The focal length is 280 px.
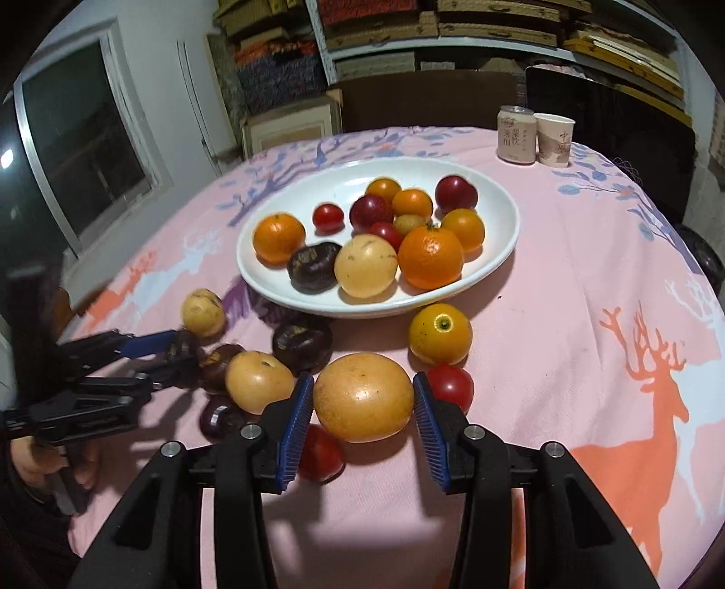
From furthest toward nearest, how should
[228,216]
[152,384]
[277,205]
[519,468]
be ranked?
1. [228,216]
2. [277,205]
3. [152,384]
4. [519,468]

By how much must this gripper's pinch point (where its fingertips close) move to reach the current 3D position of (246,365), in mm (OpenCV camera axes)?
(-66, -5, 14)

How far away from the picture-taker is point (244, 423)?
14.5 cm

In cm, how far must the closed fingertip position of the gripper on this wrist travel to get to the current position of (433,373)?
3.4

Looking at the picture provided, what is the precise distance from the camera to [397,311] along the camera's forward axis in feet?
0.516

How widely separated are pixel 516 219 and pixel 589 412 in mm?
151

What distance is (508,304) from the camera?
17.8 centimetres

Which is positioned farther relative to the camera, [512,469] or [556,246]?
[556,246]

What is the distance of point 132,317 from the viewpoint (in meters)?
0.258

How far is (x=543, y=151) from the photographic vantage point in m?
0.327

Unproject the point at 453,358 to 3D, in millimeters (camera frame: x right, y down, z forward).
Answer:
(48, 27, 144)

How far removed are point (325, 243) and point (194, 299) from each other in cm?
11.5

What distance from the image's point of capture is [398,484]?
0.118 metres

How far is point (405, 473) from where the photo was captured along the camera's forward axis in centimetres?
12.1

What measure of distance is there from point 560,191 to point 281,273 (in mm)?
352

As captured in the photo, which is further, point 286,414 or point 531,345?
point 531,345

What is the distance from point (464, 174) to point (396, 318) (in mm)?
195

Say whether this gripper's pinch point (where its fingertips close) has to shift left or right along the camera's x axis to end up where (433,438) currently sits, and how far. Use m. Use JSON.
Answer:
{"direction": "right", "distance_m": 0.021}

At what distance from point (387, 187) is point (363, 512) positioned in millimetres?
258

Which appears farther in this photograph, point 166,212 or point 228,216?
point 166,212

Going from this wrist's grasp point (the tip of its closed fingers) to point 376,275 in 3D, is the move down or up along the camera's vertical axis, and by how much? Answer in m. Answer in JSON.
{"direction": "up", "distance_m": 0.058}

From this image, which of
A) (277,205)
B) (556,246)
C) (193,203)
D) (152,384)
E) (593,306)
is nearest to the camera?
(152,384)

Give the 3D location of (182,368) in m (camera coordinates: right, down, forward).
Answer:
(-0.122, 0.040, 0.156)

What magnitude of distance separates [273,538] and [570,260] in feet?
0.967

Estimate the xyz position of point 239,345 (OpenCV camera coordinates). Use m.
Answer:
(-0.089, 0.026, 0.183)

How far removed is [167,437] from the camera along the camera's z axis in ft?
0.500

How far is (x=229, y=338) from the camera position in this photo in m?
0.210
